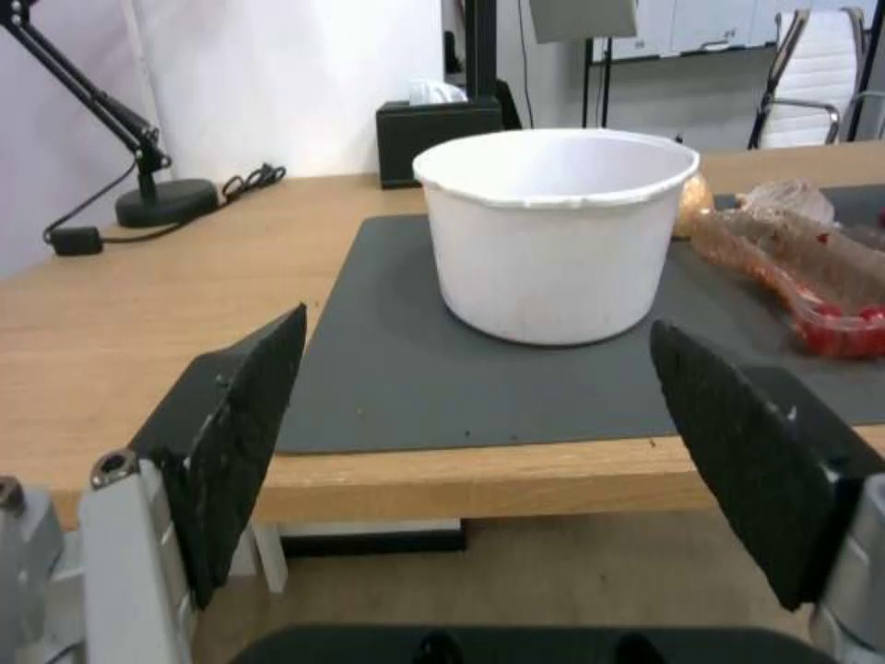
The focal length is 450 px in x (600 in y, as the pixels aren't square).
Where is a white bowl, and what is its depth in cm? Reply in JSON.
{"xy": [551, 219], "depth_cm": 28.6}
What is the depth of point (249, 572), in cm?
122.8
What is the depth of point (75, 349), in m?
0.385
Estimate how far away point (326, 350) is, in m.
0.355
